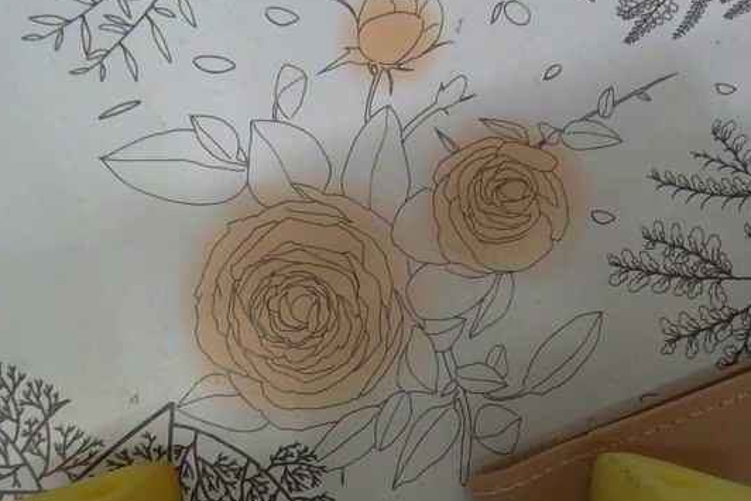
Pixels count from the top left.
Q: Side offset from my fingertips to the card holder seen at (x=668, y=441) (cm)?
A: 4.9 cm right.
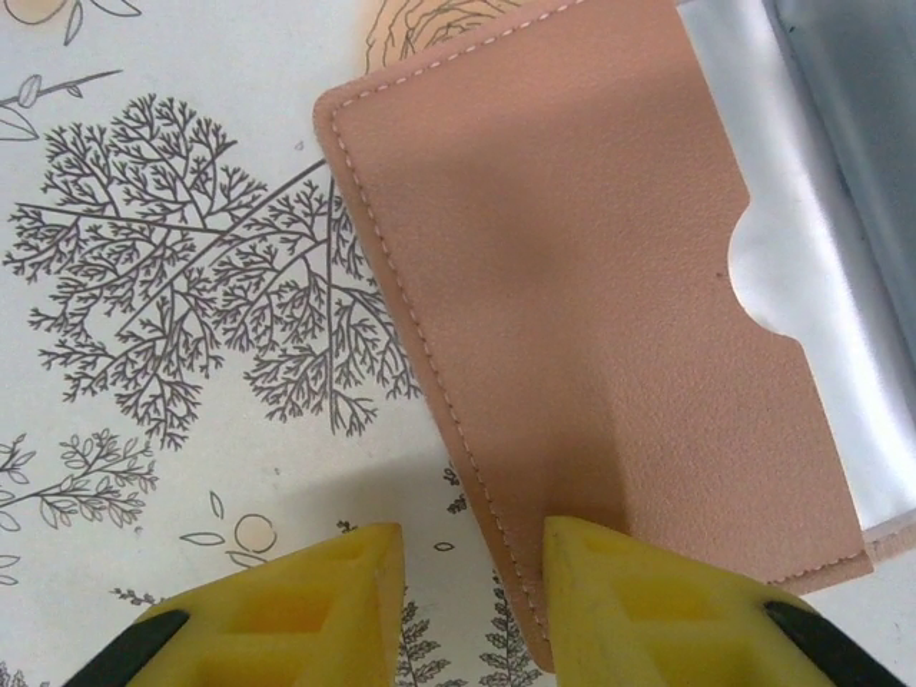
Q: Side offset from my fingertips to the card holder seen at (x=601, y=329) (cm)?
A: 2.1 cm right.
